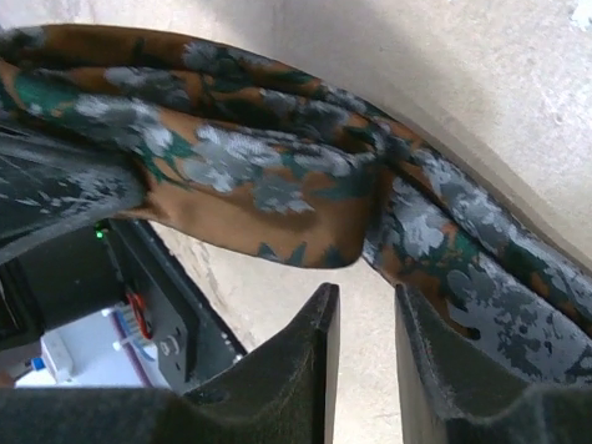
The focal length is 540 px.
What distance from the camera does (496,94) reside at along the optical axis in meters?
0.123

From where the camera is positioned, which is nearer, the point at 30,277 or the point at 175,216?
the point at 175,216

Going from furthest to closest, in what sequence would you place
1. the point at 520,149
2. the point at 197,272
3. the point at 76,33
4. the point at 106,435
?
the point at 197,272, the point at 76,33, the point at 520,149, the point at 106,435

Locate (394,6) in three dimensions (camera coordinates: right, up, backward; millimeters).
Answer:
(26, 56, -140)

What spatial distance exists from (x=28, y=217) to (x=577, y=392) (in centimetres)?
14.2

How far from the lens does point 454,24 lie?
0.127 meters

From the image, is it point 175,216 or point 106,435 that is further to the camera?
point 175,216

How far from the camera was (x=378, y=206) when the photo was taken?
0.148m

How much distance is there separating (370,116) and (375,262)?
0.042 m

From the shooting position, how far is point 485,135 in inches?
5.08

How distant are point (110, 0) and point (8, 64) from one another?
0.580ft

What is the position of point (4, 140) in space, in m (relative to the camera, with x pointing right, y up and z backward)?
(-0.064, 0.018, -0.131)

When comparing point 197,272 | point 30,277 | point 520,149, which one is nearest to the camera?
point 520,149

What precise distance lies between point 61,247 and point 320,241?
0.276 meters

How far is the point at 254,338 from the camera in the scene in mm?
286

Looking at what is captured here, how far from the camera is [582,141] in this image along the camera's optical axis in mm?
109

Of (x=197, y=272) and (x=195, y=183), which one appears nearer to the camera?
(x=195, y=183)

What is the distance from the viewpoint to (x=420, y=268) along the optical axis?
0.469ft

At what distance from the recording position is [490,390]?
72mm

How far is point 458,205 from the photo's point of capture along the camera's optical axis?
131 mm

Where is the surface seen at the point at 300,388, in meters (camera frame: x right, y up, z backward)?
(0.001, -0.025, -0.080)

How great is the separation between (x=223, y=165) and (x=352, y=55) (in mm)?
56

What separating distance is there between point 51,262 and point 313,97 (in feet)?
0.887
